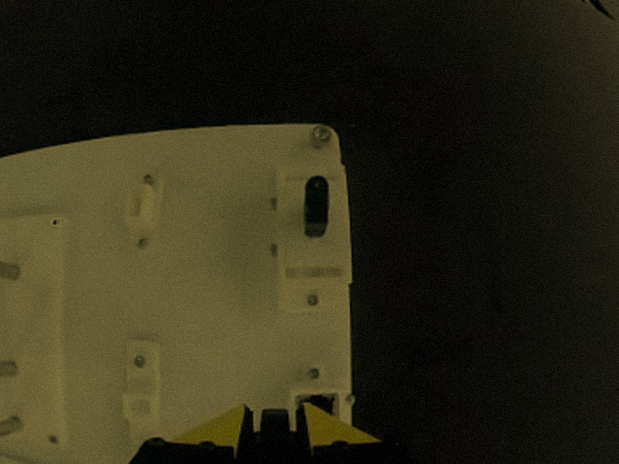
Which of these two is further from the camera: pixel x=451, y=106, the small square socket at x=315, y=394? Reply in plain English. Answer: Pixel x=451, y=106 sits farther back.
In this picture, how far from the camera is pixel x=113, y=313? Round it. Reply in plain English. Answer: The depth is 15 cm.
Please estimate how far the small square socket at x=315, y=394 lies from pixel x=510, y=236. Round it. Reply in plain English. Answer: Roughly 14 cm.
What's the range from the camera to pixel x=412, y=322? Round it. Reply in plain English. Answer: It's about 17 cm away.
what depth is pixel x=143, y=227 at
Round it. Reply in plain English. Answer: The depth is 16 cm.
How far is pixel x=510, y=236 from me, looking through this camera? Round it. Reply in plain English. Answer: Pixel x=510, y=236 sits about 19 cm away.
